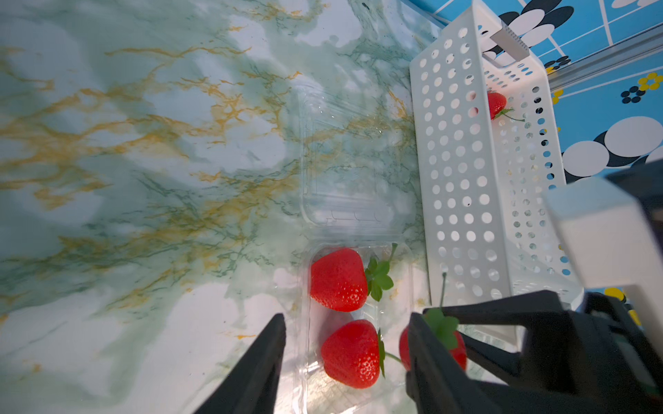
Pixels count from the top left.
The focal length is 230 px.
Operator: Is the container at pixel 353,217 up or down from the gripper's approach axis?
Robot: Down.
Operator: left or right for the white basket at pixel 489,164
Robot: Right.
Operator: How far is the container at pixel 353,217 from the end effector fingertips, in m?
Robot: 0.115 meters.
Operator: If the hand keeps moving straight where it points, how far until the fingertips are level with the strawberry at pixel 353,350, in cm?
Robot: 3.5 centimeters.
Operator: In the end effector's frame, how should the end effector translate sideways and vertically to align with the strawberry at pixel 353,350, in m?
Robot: Right: 0.008 meters, down: 0.074 meters.
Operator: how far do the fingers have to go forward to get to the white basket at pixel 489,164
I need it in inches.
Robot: 4.9 inches.
